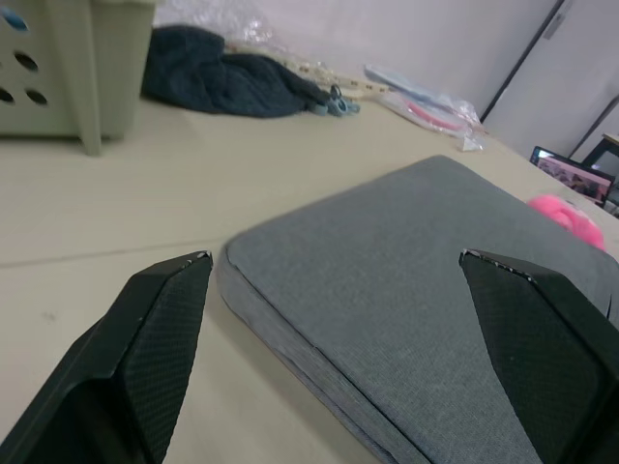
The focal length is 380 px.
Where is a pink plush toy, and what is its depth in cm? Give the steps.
Position in the image: (555, 208)
Opposite edges: (538, 196), (603, 239)
Apparent size = sqrt((603 - 538)**2 + (239 - 196)**2) = 78 px
True size ~ 9.0 cm
Depth = focal length * true size / apparent size = 380 * 9.0 / 78 = 43.8 cm
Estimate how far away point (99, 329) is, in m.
0.063
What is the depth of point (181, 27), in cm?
39.9
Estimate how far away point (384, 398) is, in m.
0.159
